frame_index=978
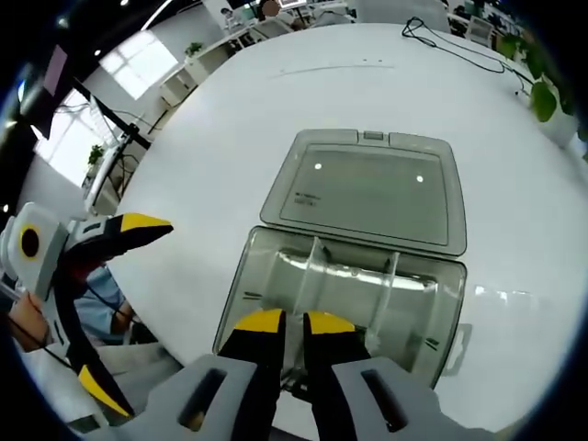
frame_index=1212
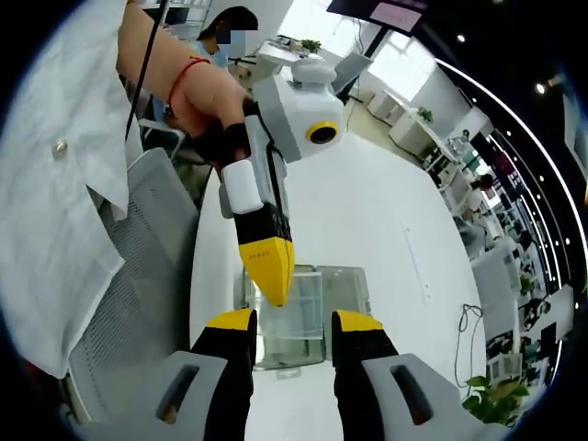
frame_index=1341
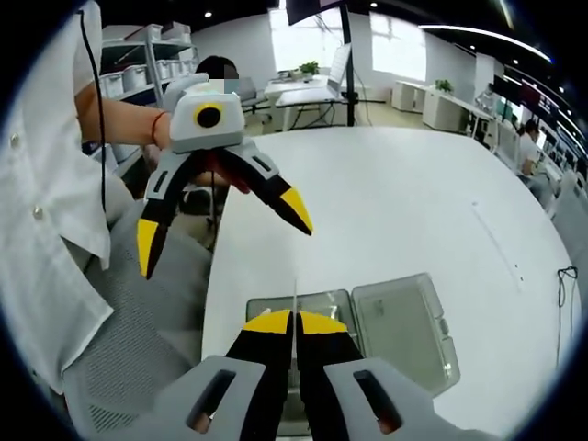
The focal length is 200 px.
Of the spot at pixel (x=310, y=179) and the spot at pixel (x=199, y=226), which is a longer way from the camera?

the spot at pixel (x=199, y=226)

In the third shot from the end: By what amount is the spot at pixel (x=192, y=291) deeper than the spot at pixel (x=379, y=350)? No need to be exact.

about 3 inches

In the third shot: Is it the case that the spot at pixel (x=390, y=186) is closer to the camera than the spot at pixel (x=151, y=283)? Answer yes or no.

no

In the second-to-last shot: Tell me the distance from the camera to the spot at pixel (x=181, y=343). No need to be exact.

about 9 inches

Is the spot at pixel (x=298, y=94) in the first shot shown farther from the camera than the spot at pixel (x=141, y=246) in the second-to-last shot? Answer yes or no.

yes

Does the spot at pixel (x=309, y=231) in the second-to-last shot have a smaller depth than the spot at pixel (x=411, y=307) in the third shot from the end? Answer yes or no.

no

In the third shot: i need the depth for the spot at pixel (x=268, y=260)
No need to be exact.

about 12 inches

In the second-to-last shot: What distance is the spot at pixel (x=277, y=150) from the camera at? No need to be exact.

about 7 inches

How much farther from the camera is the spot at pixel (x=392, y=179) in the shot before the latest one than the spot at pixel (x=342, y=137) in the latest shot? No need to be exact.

5 inches

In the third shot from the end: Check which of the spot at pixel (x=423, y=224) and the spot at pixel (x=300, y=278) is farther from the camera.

the spot at pixel (x=300, y=278)

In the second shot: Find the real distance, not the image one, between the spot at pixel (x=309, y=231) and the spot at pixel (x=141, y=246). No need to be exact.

about 12 inches

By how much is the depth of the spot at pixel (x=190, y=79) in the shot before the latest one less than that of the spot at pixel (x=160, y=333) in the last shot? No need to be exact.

3 inches

